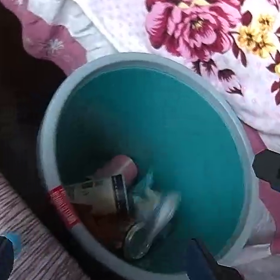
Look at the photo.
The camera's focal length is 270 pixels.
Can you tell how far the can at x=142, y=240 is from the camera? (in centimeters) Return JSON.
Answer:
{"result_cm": 33.6}
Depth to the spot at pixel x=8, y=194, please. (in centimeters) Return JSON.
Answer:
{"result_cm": 12.9}
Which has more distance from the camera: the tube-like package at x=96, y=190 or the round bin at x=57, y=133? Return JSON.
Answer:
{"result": "tube-like package"}
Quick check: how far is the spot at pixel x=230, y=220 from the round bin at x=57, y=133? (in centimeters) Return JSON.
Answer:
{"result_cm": 20.7}
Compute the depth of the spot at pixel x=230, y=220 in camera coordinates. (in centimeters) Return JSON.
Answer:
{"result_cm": 28.0}
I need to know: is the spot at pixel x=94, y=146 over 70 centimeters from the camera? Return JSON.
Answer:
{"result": false}
